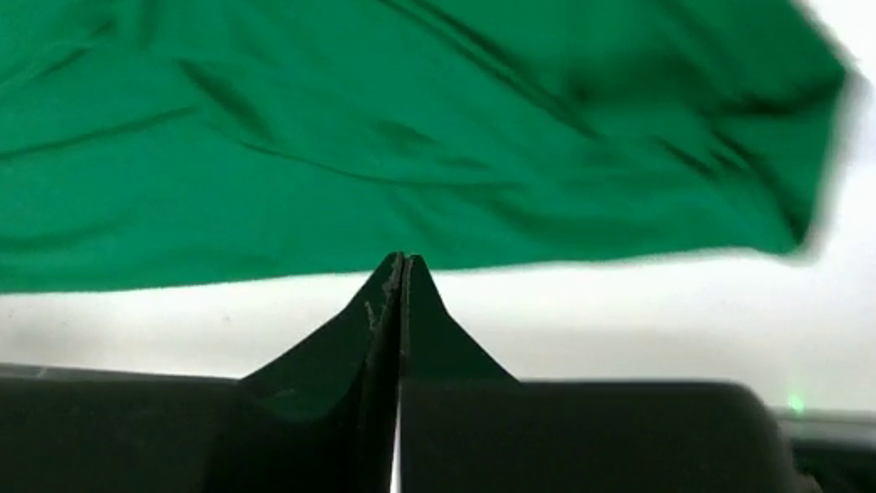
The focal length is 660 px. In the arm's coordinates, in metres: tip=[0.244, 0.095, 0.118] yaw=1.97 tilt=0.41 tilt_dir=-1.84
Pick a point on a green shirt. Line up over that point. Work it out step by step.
Green shirt: at (216, 32)
Going straight down, the gripper lands at: (509, 75)
Gap right in the picture ≈ -0.114 m
Gap up in the picture ≈ 0.002 m
Picture right, in the arm's axes = (cos(yaw), sin(yaw)) = (cos(1.97), sin(1.97)) = (-0.389, 0.921)
Picture up, in the arm's axes = (-sin(yaw), cos(yaw)) = (-0.921, -0.389)
Move = gap right × picture right + gap up × picture up = -0.114 × (-0.389, 0.921) + 0.002 × (-0.921, -0.389) = (0.043, -0.106) m
Target = tip + move = (0.244, 0.095) + (0.043, -0.106) = (0.287, -0.011) m
Distance to move = √(0.043² + (-0.106)²) = 0.114 m
Lined up already (within 0.02 m)? 0.114 ≥ 0.02, so no
